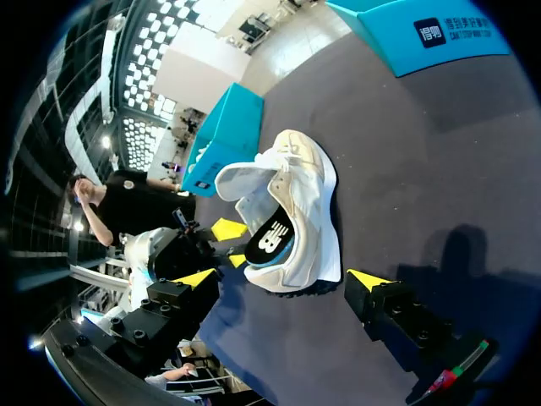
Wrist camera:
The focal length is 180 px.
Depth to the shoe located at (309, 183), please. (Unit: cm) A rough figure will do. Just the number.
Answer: 24
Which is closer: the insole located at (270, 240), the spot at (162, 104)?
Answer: insole located at (270, 240)
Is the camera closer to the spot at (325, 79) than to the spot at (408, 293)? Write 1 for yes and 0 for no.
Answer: 0
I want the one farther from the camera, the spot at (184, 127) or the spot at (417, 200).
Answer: spot at (184, 127)
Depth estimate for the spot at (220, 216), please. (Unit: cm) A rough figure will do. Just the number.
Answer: 59
